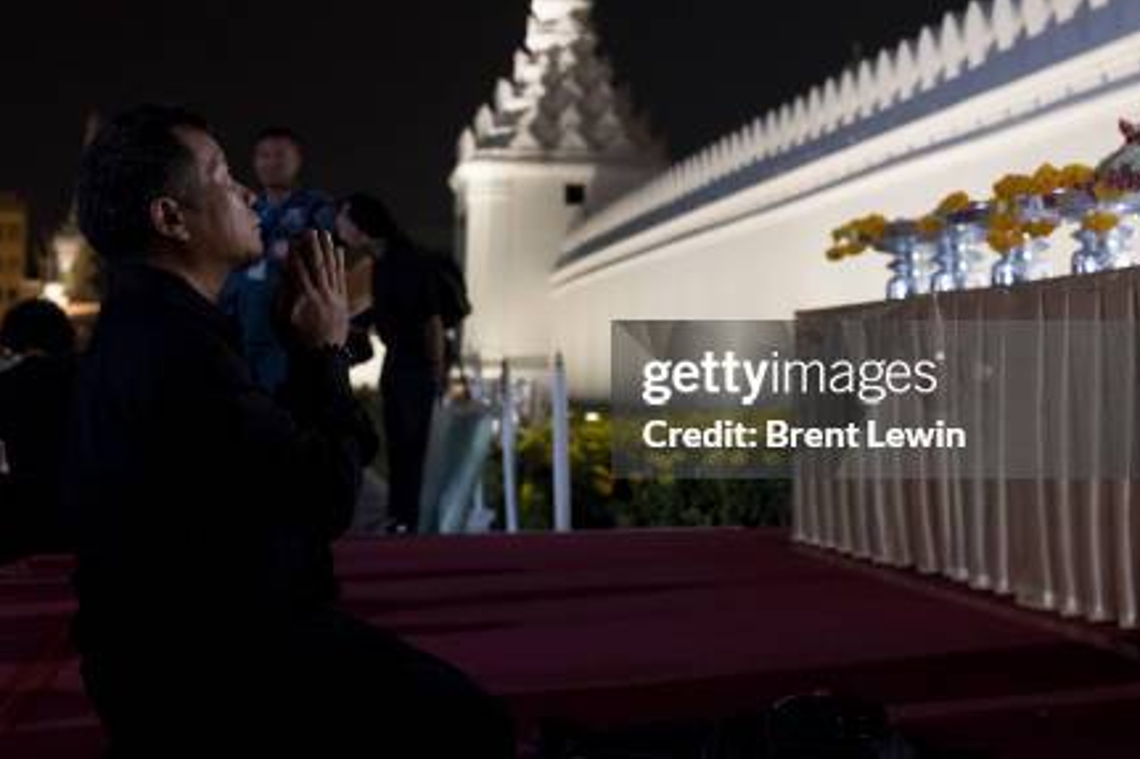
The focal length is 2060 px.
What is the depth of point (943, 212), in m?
7.105
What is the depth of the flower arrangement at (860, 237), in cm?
807.0
